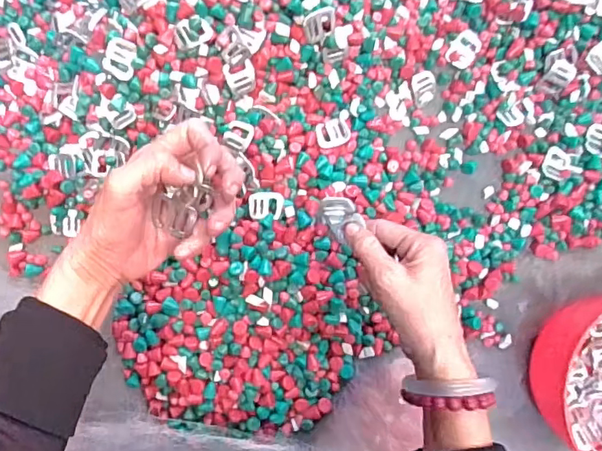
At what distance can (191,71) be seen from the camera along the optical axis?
1.519ft

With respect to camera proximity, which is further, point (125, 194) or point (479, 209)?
point (479, 209)

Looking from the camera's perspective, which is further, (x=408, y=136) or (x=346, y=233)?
(x=408, y=136)

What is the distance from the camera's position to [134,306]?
1.608ft

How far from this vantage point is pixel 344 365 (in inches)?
20.46

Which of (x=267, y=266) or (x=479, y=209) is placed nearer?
(x=267, y=266)

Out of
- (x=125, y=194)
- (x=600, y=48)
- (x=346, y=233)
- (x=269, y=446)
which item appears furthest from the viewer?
(x=600, y=48)

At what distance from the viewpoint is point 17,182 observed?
1.571 ft

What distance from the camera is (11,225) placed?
1.587 feet

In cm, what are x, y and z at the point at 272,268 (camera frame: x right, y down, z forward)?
(-2.7, 4.1, 47.5)

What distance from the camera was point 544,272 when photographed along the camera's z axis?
1.780 ft

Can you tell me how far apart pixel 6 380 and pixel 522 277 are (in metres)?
0.472

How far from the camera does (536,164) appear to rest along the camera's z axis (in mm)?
548

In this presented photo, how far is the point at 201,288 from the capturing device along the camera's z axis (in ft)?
1.608

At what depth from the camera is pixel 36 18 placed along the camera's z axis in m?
0.478

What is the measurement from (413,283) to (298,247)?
0.149 m

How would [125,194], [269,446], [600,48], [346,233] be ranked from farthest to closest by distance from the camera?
[600,48]
[269,446]
[346,233]
[125,194]

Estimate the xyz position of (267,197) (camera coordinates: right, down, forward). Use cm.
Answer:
(-3.4, -2.7, 49.6)

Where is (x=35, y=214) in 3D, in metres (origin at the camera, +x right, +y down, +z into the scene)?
(-0.264, -0.011, 0.489)

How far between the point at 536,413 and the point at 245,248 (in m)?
0.344

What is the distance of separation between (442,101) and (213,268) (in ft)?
0.945

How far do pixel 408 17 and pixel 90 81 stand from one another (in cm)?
31.6

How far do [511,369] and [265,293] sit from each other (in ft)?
0.898
